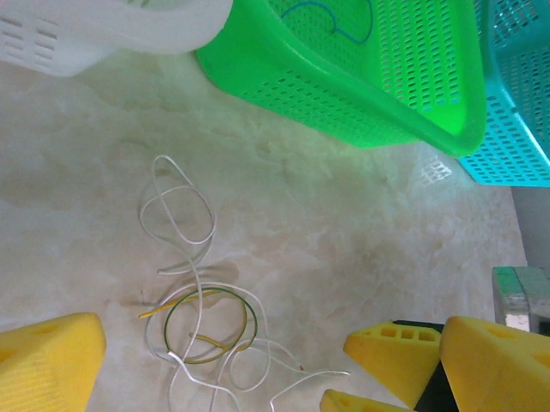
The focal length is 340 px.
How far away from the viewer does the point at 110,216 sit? 18.3 cm
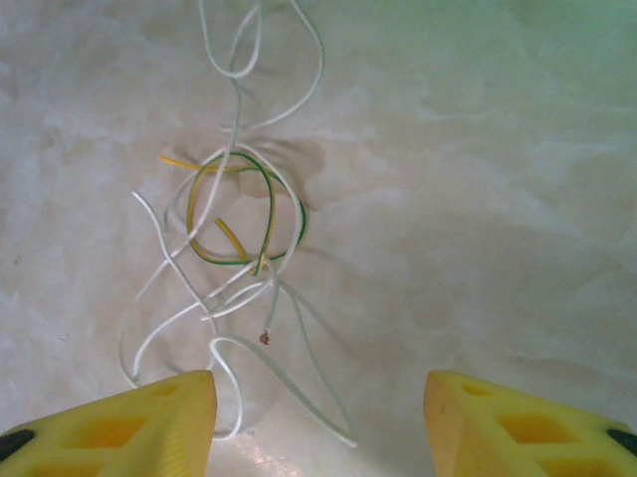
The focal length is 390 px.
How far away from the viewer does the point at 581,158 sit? 11.5 cm
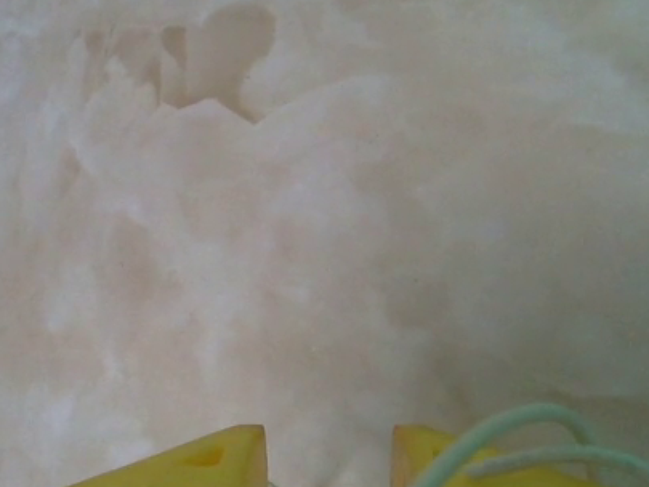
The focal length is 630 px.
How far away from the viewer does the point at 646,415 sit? 8.2 cm
